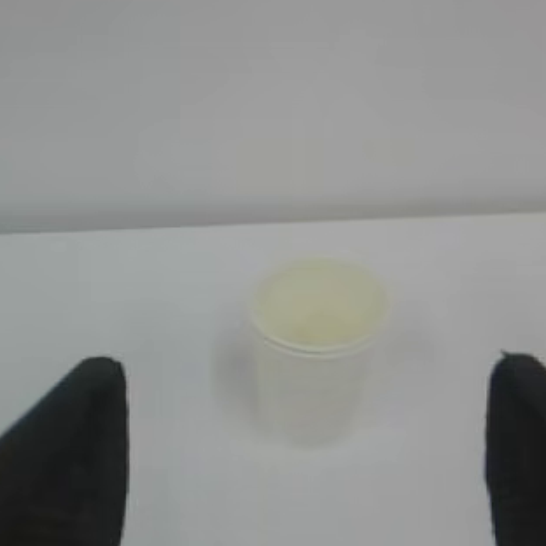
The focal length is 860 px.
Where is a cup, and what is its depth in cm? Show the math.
Pixel: (317, 310)
Edges: (279, 436), (333, 260)
Size in pixels = sqrt((333 - 279)^2 + (436 - 260)^2) = 184 px
True size ≈ 9.6 cm
Distance from the camera = focal length * true size / size in pixels = 860 * 9.6 / 184 = 44.9 cm
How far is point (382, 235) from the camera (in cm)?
60.7
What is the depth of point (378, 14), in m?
0.533
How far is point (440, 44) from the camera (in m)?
0.553
